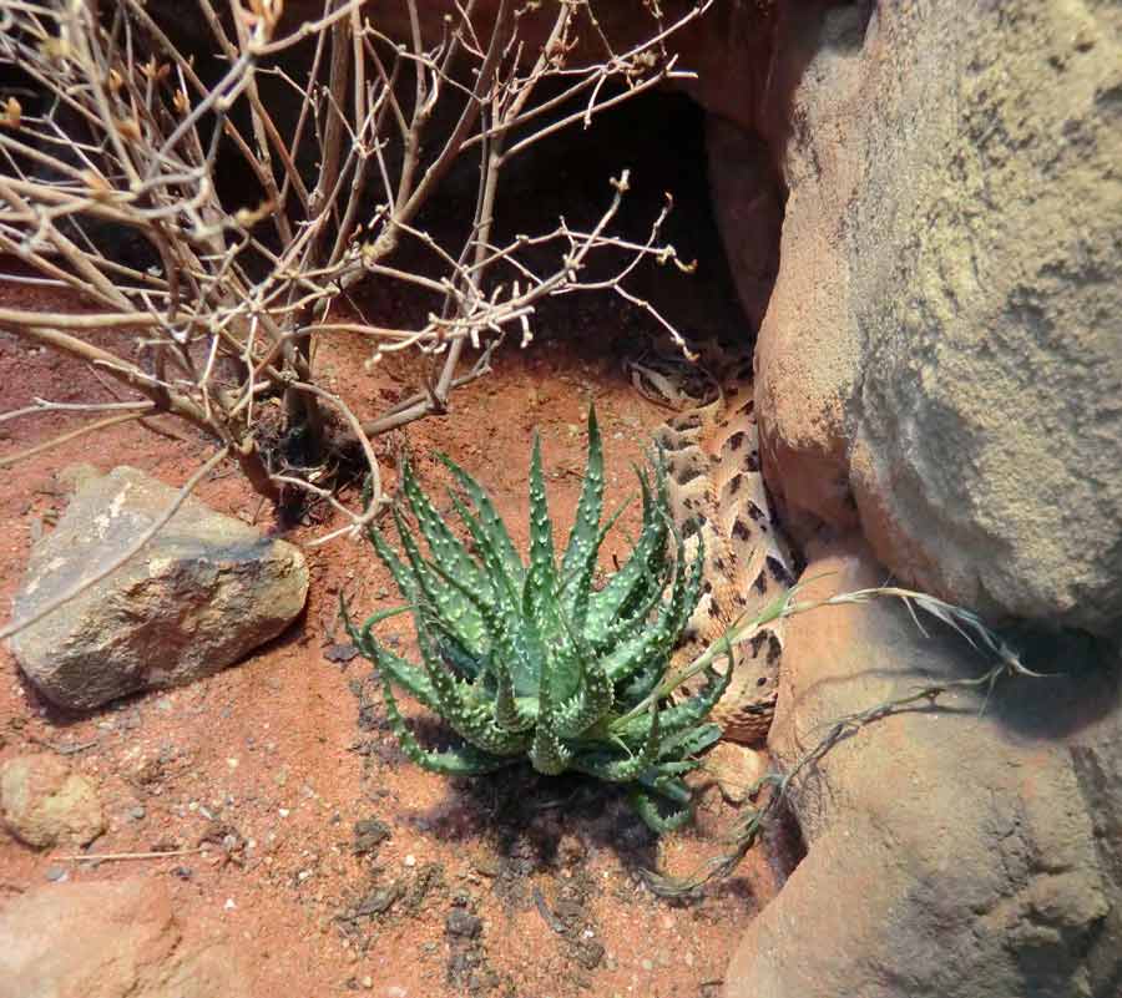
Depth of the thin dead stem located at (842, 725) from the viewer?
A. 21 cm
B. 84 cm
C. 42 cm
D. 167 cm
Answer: B.
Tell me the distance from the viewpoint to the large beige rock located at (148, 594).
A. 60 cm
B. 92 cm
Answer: B.
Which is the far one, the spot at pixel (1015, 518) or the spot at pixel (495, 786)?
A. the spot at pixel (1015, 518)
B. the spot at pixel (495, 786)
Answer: B.
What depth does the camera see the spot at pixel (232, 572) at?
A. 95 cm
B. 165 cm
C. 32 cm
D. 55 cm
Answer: A.
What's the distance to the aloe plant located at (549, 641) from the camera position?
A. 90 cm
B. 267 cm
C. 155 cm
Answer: A.
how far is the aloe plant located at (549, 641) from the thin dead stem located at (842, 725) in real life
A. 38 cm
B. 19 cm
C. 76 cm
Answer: B.
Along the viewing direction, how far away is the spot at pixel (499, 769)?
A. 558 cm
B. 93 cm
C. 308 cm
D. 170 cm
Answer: B.
